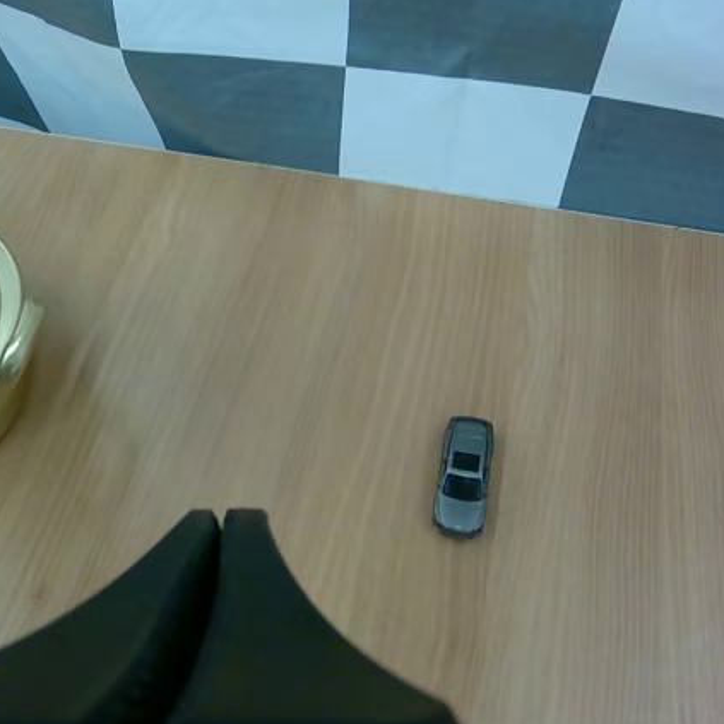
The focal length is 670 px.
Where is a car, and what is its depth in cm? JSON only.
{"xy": [468, 442], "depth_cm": 35.8}
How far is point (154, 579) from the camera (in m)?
0.09
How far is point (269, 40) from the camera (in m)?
0.43
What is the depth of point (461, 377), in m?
0.40
